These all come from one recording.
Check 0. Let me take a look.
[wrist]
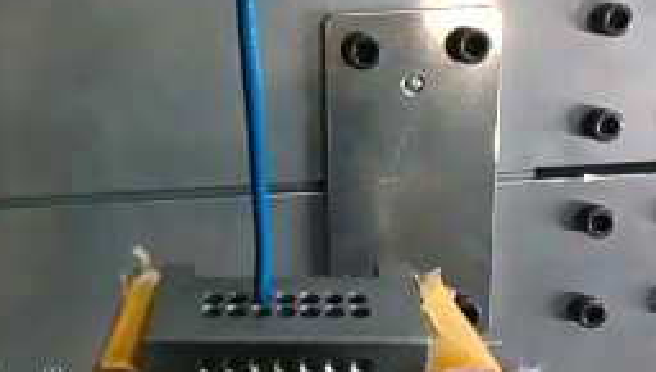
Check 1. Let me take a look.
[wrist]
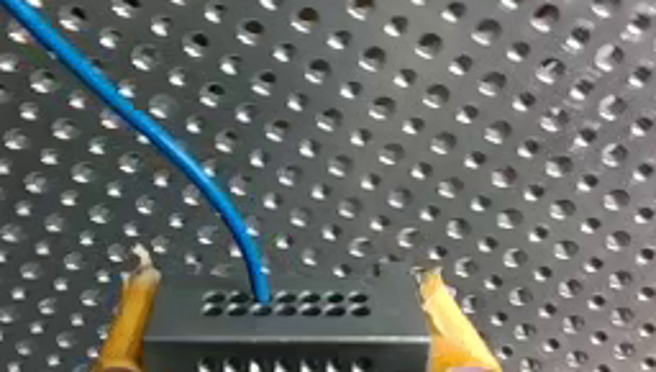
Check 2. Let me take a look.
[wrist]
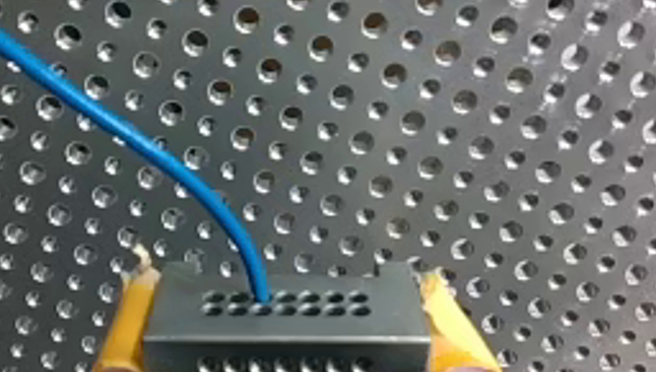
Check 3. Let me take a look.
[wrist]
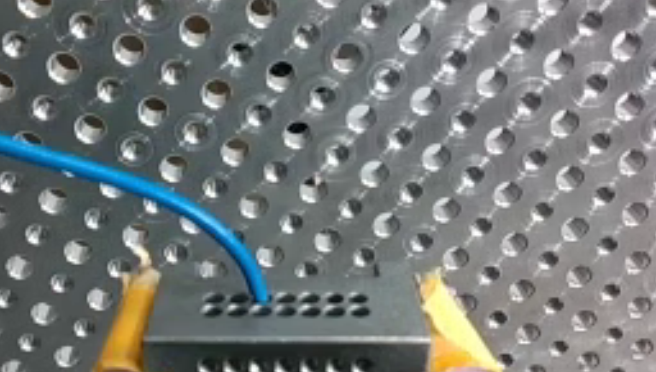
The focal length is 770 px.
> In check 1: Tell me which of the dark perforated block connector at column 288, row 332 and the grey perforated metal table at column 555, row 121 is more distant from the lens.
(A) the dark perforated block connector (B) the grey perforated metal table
(B)
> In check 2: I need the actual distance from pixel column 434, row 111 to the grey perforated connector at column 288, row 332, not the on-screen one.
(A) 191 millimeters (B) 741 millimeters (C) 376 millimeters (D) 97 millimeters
(A)
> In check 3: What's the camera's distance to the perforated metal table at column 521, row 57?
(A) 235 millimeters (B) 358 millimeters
(A)
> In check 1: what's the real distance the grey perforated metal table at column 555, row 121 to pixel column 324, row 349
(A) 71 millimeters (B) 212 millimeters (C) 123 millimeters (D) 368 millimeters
(B)
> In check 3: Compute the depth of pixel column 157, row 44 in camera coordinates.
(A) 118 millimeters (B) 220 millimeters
(B)
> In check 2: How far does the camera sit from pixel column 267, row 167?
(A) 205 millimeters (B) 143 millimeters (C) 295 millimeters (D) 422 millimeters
(C)
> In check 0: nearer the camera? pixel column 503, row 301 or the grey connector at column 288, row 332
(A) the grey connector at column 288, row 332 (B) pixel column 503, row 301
(A)
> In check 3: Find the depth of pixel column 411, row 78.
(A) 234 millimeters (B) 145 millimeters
(A)
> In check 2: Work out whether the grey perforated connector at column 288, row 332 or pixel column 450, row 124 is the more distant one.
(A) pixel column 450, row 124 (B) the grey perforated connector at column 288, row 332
(A)
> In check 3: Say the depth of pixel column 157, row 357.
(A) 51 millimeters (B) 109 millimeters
(B)
